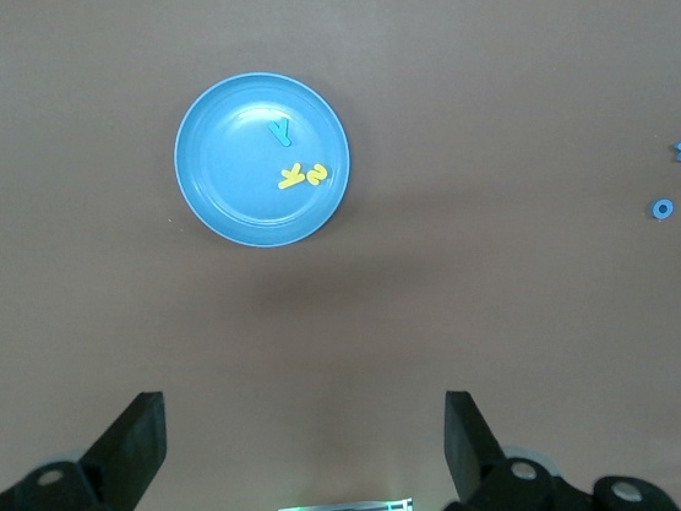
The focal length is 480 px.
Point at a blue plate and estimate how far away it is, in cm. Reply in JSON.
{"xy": [224, 188], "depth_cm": 55.9}
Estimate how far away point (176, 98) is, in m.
0.54
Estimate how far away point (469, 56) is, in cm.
54.0
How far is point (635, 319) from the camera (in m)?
0.62
